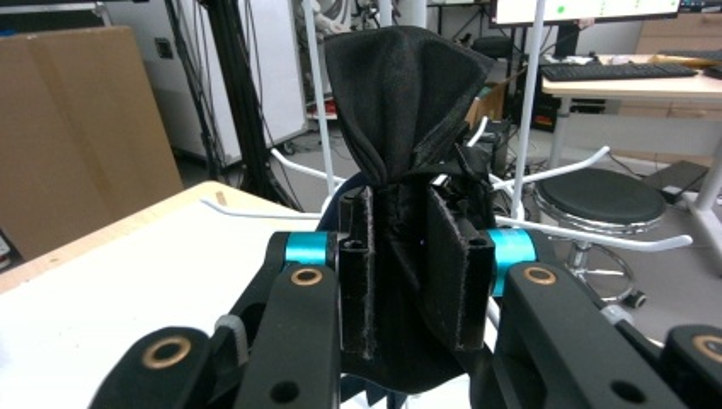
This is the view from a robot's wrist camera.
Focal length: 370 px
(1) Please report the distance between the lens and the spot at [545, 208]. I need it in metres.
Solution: Estimated at 1.038 metres.
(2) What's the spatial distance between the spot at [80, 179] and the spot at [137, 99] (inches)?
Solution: About 17.7 inches.
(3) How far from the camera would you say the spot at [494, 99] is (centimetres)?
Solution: It's 239.9 centimetres away.
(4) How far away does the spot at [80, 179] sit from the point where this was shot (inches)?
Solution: Close to 66.2 inches.
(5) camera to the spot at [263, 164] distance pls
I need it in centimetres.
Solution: Close to 149.9 centimetres.
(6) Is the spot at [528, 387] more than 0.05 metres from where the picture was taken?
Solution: Yes
